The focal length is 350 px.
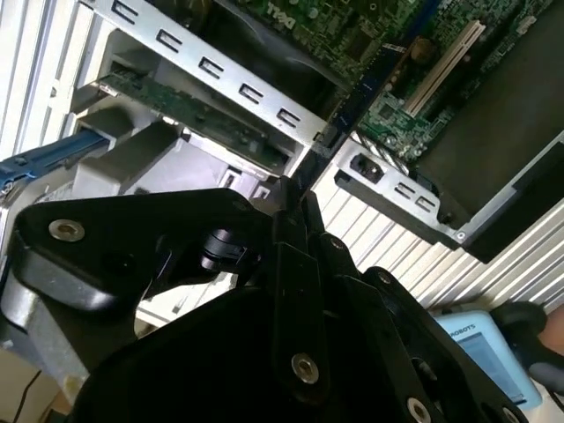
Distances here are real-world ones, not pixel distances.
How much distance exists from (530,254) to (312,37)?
35.2 cm

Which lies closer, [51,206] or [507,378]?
[51,206]

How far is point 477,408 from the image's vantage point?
7.4cm

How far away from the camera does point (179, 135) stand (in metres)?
0.351

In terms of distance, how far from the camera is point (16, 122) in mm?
360

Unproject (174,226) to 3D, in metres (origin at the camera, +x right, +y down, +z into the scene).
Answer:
(-0.027, 0.004, 0.089)

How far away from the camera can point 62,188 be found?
0.290 m

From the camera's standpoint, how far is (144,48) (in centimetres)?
31.8

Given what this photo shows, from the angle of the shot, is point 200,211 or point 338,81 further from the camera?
point 338,81

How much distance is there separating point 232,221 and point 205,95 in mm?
261

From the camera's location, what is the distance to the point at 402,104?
0.317 meters

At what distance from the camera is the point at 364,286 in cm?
9.5

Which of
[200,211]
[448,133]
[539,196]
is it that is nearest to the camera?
[200,211]

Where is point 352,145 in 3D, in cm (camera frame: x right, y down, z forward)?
(3.7, -3.4, 18.1)

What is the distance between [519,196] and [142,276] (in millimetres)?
205

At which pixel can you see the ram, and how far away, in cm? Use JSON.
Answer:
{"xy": [360, 93], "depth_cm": 14.6}

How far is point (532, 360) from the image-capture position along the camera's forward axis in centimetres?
41.1

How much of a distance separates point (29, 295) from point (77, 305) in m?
0.010
